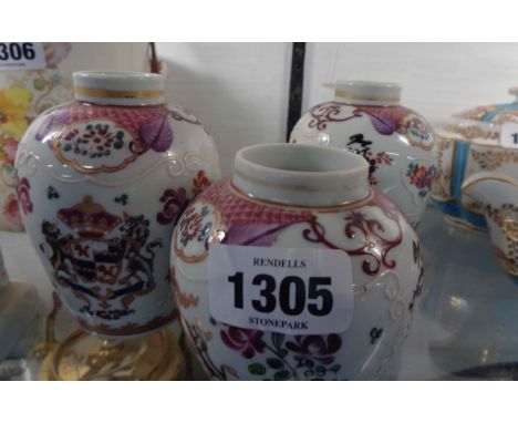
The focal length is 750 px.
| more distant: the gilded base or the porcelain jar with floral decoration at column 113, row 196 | the gilded base |
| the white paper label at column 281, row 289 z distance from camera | 10.3 in |
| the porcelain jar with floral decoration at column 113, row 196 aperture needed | 4.4 in |
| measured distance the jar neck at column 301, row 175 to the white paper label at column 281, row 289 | 1.6 in |
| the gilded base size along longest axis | 2.8 in |
